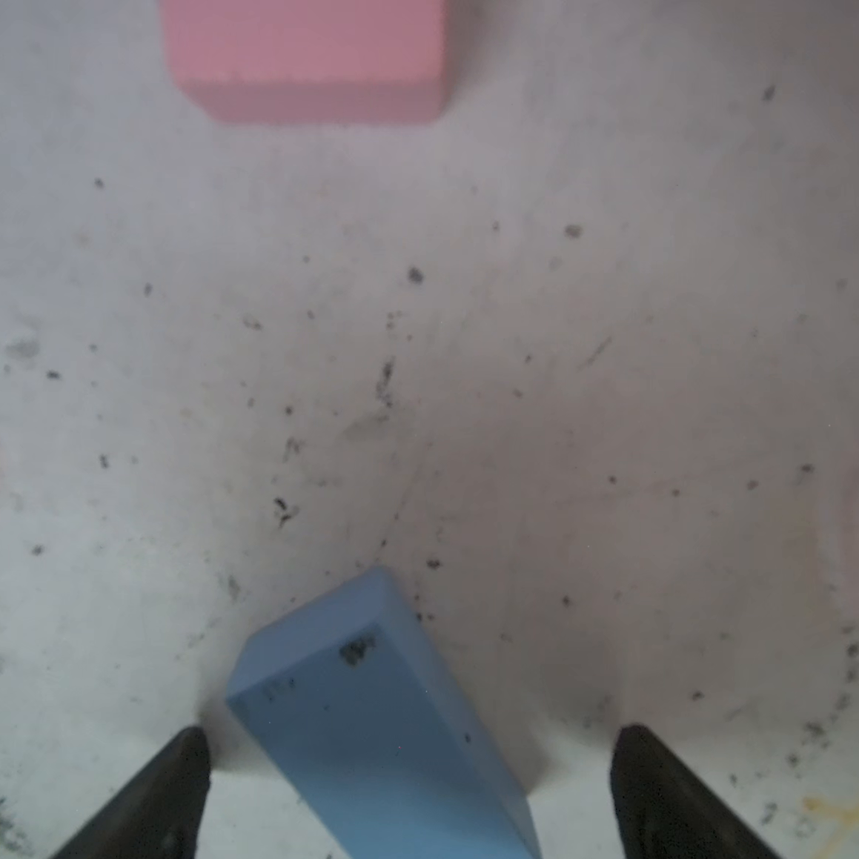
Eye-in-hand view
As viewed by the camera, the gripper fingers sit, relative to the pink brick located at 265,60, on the right.
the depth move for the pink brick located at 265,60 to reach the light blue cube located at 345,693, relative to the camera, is farther
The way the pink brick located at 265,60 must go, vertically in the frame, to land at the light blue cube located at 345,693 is down.
